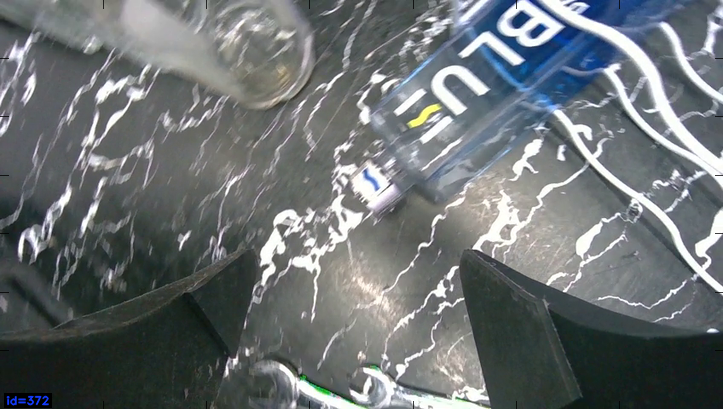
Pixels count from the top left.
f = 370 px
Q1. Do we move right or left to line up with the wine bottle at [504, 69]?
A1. right

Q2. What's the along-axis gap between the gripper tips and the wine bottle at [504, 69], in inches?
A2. 4.0 in

